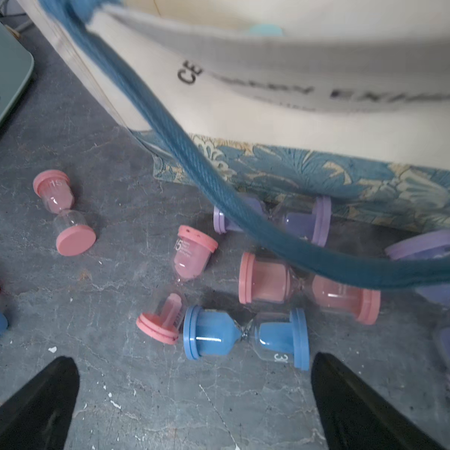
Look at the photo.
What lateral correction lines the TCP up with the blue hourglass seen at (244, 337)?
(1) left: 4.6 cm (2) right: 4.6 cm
2
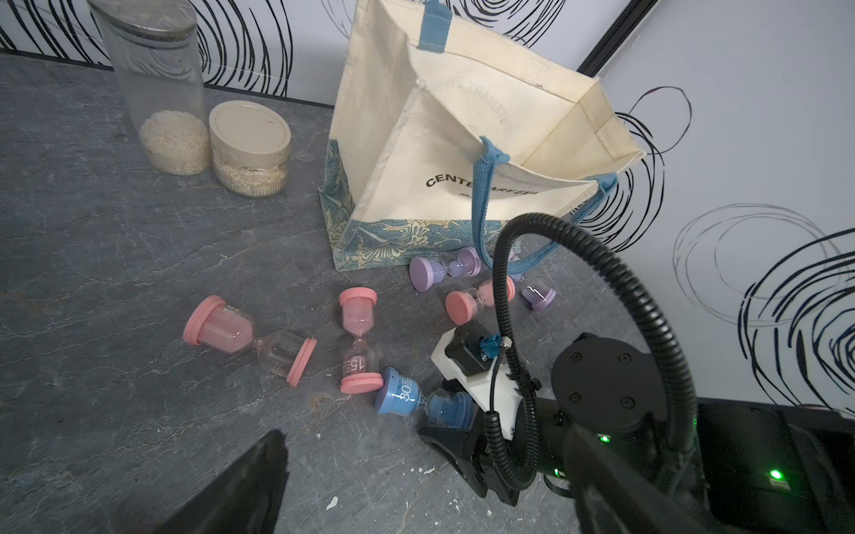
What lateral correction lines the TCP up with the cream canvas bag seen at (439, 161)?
right: 1.4 cm
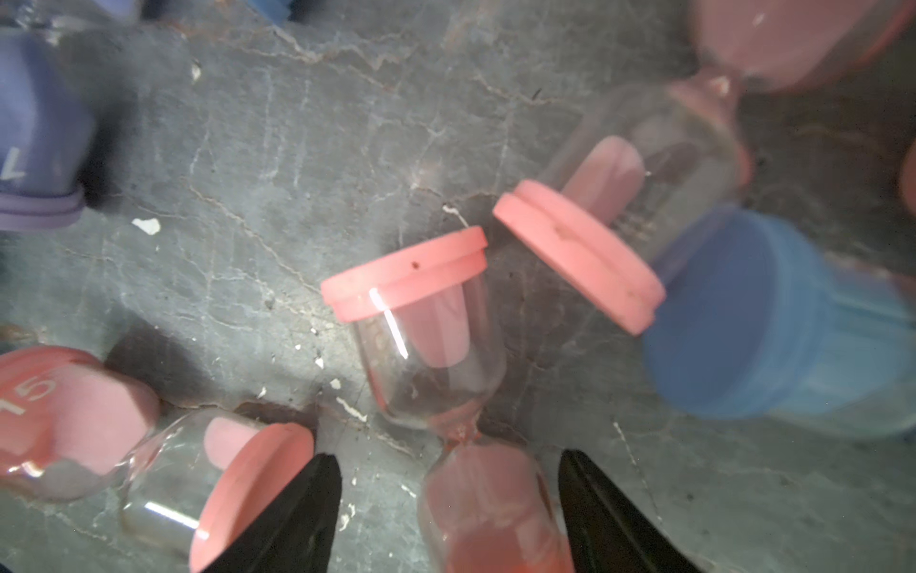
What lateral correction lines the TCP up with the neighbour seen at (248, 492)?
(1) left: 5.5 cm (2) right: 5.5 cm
1
